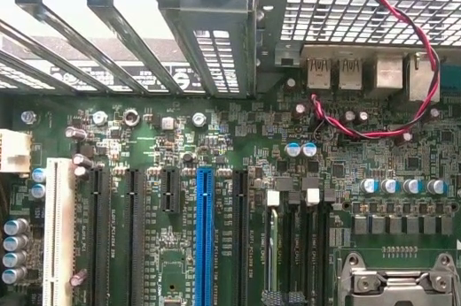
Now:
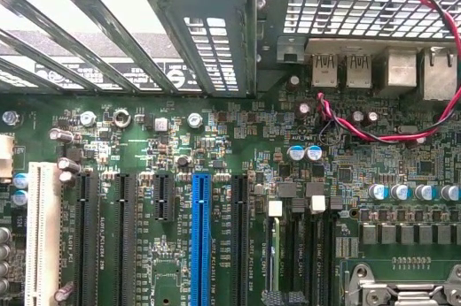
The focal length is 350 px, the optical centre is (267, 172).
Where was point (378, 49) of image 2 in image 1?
[367, 54]
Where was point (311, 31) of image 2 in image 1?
[306, 38]
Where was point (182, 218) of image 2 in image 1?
[187, 210]
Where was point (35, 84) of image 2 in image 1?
[53, 86]
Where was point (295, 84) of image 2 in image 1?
[292, 86]
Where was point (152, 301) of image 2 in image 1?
[160, 287]
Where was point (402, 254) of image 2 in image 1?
[391, 243]
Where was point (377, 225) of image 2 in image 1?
[367, 216]
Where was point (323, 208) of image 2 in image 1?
[317, 200]
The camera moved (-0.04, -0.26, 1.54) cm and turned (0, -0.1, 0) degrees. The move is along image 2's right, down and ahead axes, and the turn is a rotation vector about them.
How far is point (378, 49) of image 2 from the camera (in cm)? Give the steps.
Same point in image 1: (367, 54)
Lens distortion: small
Without the rotation = (367, 54) rotated by (0, 0.1, 0) degrees = (368, 54)
Shift in x = 368 - 378 = -10 px
Pixels from centre = 368 - 267 = 101 px
Depth = (focal length · move right - pixels from centre · move ahead) / shift = (350 · (-0.04) - 101 · 1.54) / (-10) = (-14 - 155.54) / (-10) = -169.54 / (-10) = 17.0 cm
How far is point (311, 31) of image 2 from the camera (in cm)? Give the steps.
Same point in image 1: (306, 38)
Lens distortion: small
Without the rotation = (306, 38) rotated by (0, 0.1, 0) degrees = (307, 38)
Shift in y = 38 - 31 = 7 px, too small to triangulate
Estimated depth ≈ 15.6 cm
